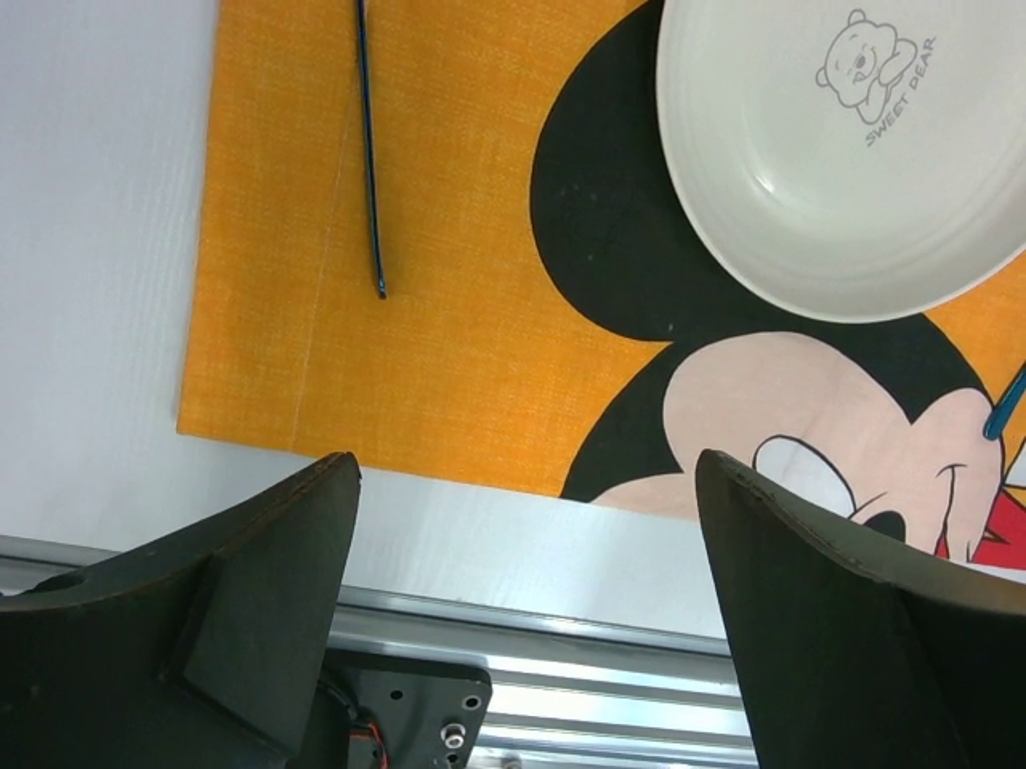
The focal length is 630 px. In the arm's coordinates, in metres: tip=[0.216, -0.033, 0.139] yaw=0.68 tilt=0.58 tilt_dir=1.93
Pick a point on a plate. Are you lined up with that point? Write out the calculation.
Plate: at (845, 140)
Where the gripper would land: (470, 340)
Gap right in the image ≈ 0.159 m
Gap up in the image ≈ 0.079 m
Image right, in the arm's axes = (cos(yaw), sin(yaw)) = (cos(0.68), sin(0.68)) = (0.778, 0.629)
Image up, in the arm's axes = (-sin(yaw), cos(yaw)) = (-0.629, 0.778)
Move = gap right * image right + gap up * image up = 0.159 * (0.778, 0.629) + 0.079 * (-0.629, 0.778) = (0.074, 0.161) m
New position = tip + move = (0.216, -0.033) + (0.074, 0.161) = (0.290, 0.128) m
Length of the move = sqrt(0.074^2 + 0.161^2) = 0.177 m
Lined up (within 0.02 m)? 0.177 >= 0.02, so no
